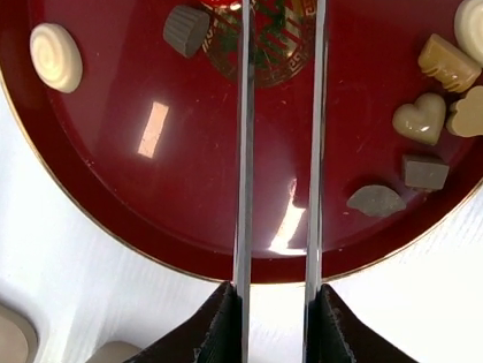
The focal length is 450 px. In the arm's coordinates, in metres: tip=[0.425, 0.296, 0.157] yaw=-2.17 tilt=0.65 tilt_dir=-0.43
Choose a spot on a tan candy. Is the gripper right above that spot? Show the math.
Tan candy: pixel (442, 60)
Where the gripper would land: (308, 216)
Gap right in the picture ≈ 0.068 m
Gap up in the picture ≈ 0.086 m
Picture right, in the arm's axes = (cos(yaw), sin(yaw)) = (cos(-2.17), sin(-2.17)) = (-0.564, -0.826)
Picture up, in the arm's axes = (-sin(yaw), cos(yaw)) = (0.826, -0.564)
Move = gap right × picture right + gap up × picture up = 0.068 × (-0.564, -0.826) + 0.086 × (0.826, -0.564) = (0.033, -0.105) m
New position = tip + move = (0.425, 0.296) + (0.033, -0.105) = (0.458, 0.191) m
Length of the move = √(0.033² + (-0.105)²) = 0.110 m
Lined up (within 0.02 m)? 0.110 ≥ 0.02, so no
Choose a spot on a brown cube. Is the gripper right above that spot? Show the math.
Brown cube: pixel (424, 173)
Where the gripper would land: (308, 216)
Gap right in the picture ≈ 0.064 m
Gap up in the picture ≈ 0.029 m
Picture right, in the arm's axes = (cos(yaw), sin(yaw)) = (cos(-2.17), sin(-2.17)) = (-0.564, -0.826)
Picture up, in the arm's axes = (-sin(yaw), cos(yaw)) = (0.826, -0.564)
Move = gap right × picture right + gap up × picture up = 0.064 × (-0.564, -0.826) + 0.029 × (0.826, -0.564) = (-0.012, -0.069) m
New position = tip + move = (0.425, 0.296) + (-0.012, -0.069) = (0.413, 0.227) m
Length of the move = √((-0.012)² + (-0.069)²) = 0.070 m
Lined up (within 0.02 m)? 0.070 ≥ 0.02, so no
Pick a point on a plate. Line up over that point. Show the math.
Plate: pixel (138, 144)
Where the gripper would land: (308, 216)
Gap right in the picture ≈ -0.106 m
Gap up in the picture ≈ 0.042 m
Picture right, in the arm's axes = (cos(yaw), sin(yaw)) = (cos(-2.17), sin(-2.17)) = (-0.564, -0.826)
Picture up, in the arm's axes = (-sin(yaw), cos(yaw)) = (0.826, -0.564)
Move = gap right × picture right + gap up × picture up = -0.106 × (-0.564, -0.826) + 0.042 × (0.826, -0.564) = (0.094, 0.064) m
New position = tip + move = (0.425, 0.296) + (0.094, 0.064) = (0.519, 0.360) m
Length of the move = √(0.094² + 0.064²) = 0.114 m
Lined up already (within 0.02 m)? 0.114 ≥ 0.02, so no
